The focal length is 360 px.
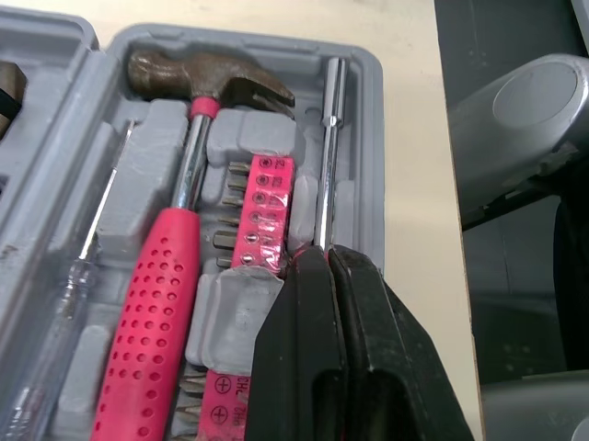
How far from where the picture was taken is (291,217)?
0.424 ft

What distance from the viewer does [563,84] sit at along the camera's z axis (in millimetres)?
244

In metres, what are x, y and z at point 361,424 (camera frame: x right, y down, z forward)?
(0.011, 0.034, 0.060)

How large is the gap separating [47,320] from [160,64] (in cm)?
10.9

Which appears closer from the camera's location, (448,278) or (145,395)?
(145,395)

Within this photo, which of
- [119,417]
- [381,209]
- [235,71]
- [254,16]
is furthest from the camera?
[254,16]

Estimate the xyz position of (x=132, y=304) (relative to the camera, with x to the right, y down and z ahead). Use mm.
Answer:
(-50, 26, 111)

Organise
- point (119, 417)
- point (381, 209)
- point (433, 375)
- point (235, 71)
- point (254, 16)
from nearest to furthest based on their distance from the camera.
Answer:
1. point (433, 375)
2. point (119, 417)
3. point (381, 209)
4. point (235, 71)
5. point (254, 16)

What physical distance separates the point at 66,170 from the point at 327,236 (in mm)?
95

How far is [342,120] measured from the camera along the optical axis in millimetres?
153

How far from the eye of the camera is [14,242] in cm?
11.4

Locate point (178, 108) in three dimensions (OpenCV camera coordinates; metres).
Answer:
(-0.048, -0.045, 0.146)

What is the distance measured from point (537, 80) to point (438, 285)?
8.33 inches

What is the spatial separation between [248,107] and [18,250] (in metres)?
0.100

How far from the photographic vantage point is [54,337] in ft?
0.366

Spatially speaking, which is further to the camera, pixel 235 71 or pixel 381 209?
pixel 235 71

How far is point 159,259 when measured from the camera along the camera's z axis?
0.382 ft

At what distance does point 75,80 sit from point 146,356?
0.117 metres

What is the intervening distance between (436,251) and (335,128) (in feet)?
0.213

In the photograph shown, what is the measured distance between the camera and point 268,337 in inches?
2.52

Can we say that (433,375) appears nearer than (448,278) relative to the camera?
Yes

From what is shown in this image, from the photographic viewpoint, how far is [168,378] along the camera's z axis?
0.343ft

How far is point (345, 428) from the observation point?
61 mm
